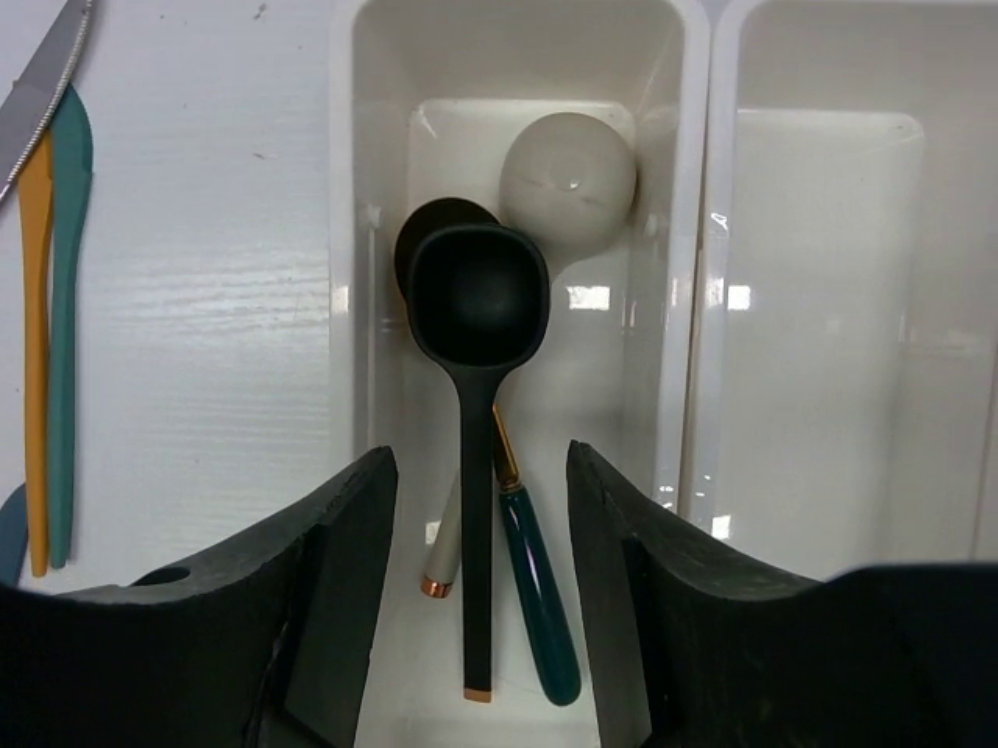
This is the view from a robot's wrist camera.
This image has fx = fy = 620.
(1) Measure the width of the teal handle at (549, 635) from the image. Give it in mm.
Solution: 14 mm
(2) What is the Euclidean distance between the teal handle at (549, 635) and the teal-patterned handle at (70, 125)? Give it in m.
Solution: 0.254 m
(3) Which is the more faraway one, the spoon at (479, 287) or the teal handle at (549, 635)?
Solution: The teal handle
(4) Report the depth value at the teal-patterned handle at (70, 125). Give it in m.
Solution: 0.223 m
